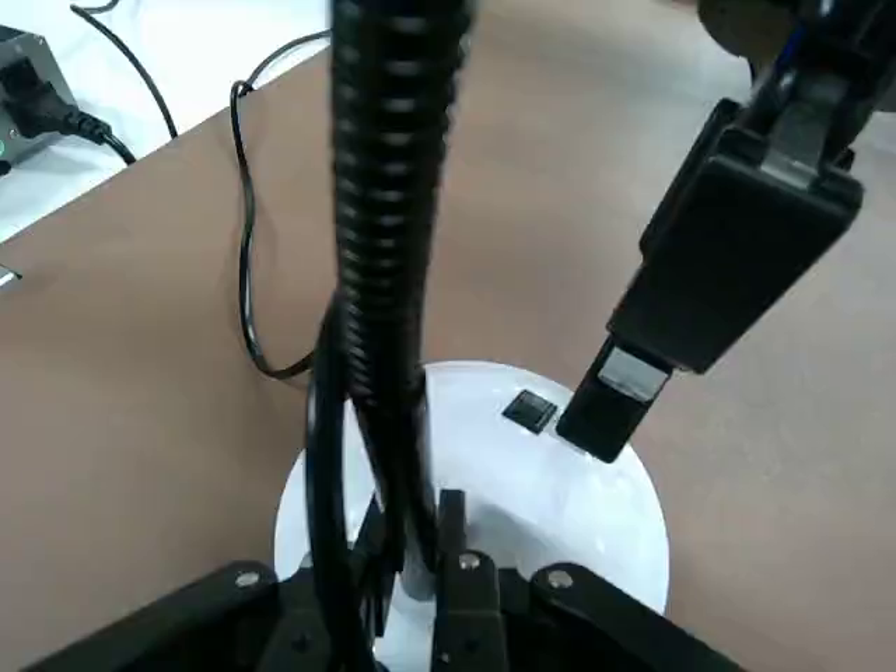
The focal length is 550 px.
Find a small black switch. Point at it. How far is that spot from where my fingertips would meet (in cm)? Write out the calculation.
Where the fingertips would meet: pixel (421, 520), depth ≈ 15.6 cm
Small black switch: pixel (529, 412), depth ≈ 22.7 cm
Ahead = object depth - fingertip depth = 22.7 - 15.6 = 7.1 cm
Right of the fingertips ≈ 4.1 cm
Down from the fingertips ≈ -2.2 cm
Distance = √(ahead² + right² + down²) = √(7.1² + 4.1² + (-2.2)²) = 8.5 cm
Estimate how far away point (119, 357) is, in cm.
24.4
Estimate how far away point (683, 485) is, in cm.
22.3
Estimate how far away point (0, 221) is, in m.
0.304
